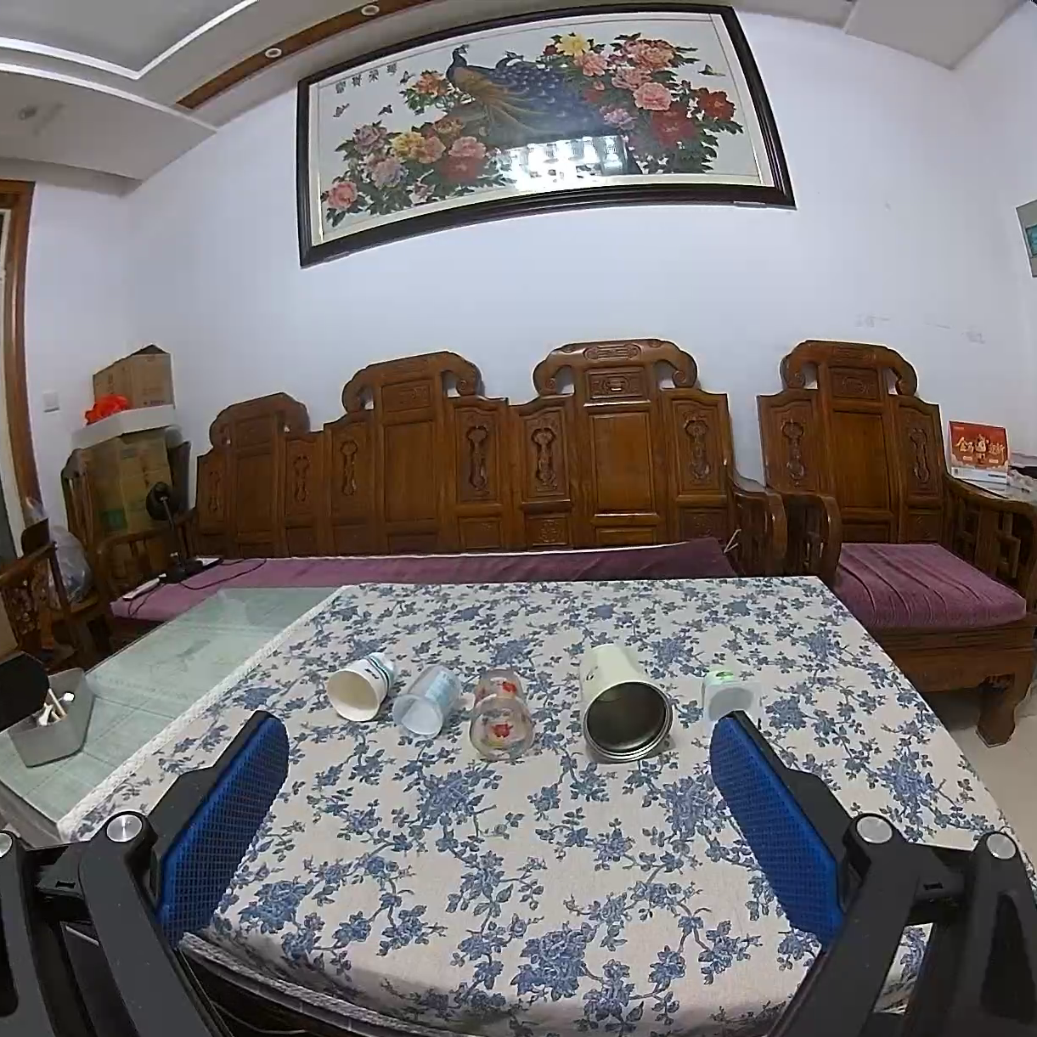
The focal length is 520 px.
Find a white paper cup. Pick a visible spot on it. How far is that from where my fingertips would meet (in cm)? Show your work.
Where the fingertips would meet: pixel (503, 716), depth ≈ 12.9 cm
White paper cup: pixel (357, 688), depth ≈ 60.8 cm
Forward = object depth - fingertip depth = 60.8 - 12.9 = 47.9 cm
Right of the fingertips ≈ -17.2 cm
Down from the fingertips ≈ 10.4 cm
Distance = √(forward² + right² + down²) = √(47.9² + (-17.2)² + 10.4²) = 51.9 cm
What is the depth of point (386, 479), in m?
1.790
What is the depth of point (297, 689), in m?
0.692
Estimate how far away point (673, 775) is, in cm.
46.3
